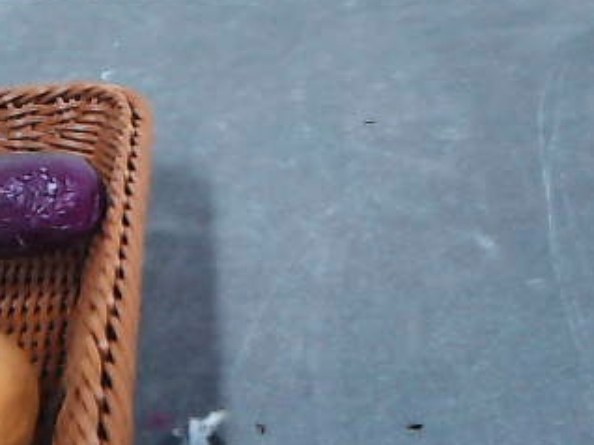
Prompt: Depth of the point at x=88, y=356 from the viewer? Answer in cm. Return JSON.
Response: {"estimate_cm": 23.0}

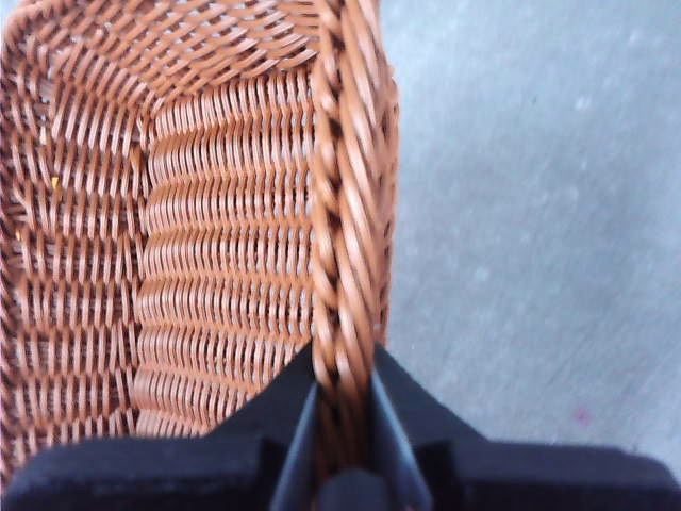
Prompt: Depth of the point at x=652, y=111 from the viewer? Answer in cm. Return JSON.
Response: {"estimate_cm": 40.0}

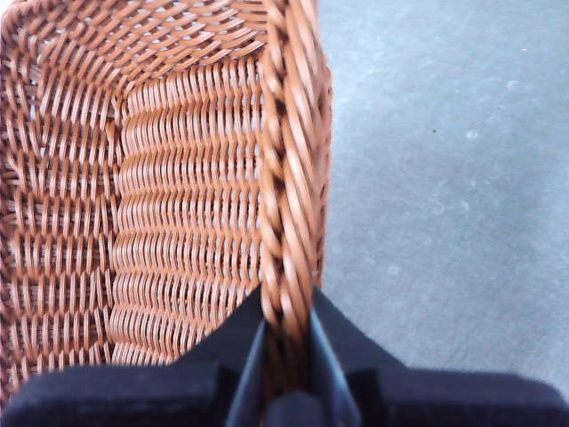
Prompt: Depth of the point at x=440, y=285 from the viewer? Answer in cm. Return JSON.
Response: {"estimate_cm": 38.8}

